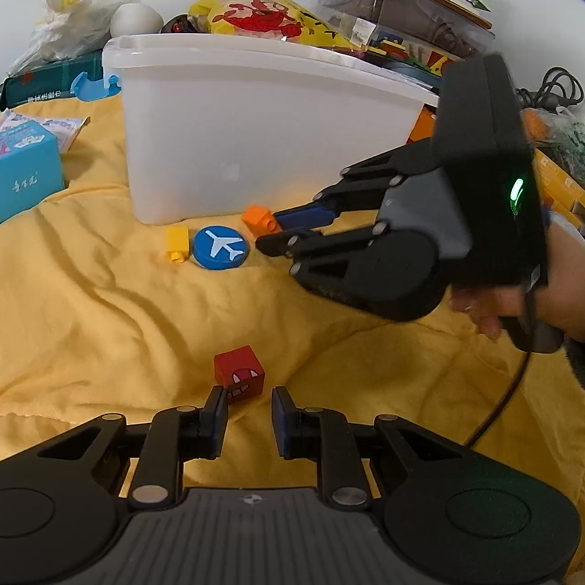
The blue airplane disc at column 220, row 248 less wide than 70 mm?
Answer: Yes
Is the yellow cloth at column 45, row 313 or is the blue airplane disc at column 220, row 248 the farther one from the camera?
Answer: The blue airplane disc
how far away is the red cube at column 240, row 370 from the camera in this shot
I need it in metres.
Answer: 0.162 m
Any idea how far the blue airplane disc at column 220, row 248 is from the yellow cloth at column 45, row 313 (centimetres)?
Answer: 12.6 cm
